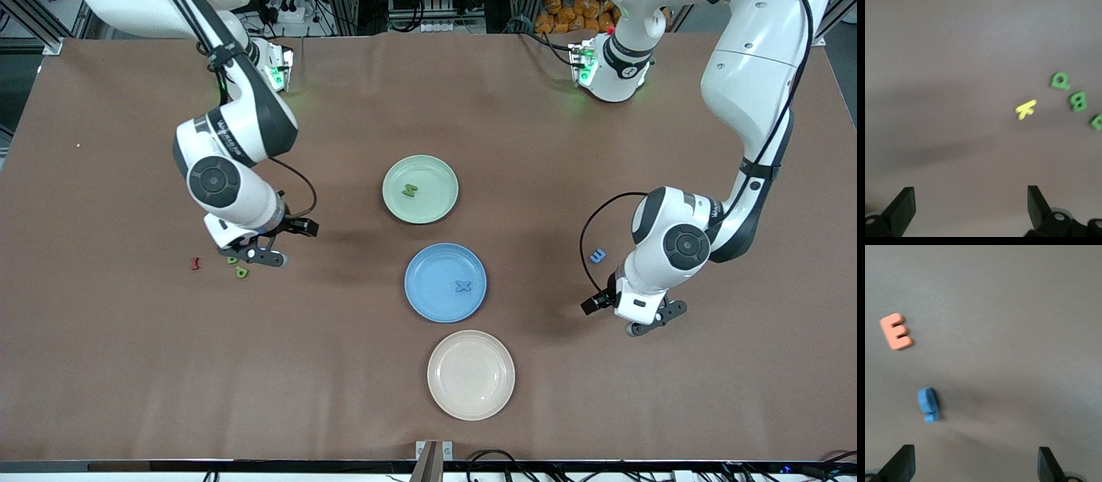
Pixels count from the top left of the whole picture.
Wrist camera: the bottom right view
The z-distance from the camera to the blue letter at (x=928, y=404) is 20.0 cm.
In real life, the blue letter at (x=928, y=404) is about 3.3 cm long.
